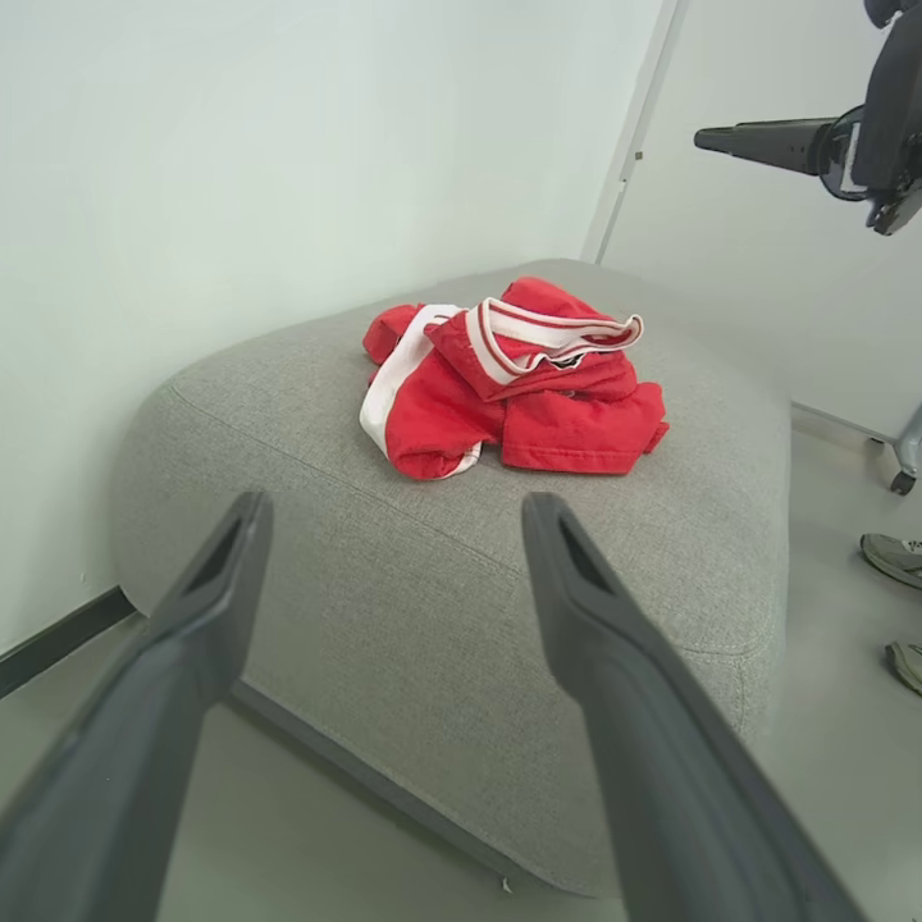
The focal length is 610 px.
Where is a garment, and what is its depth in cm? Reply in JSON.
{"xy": [506, 373], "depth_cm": 41.5}
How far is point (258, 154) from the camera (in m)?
0.559
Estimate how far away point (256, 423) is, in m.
0.472
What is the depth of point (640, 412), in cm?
48.6
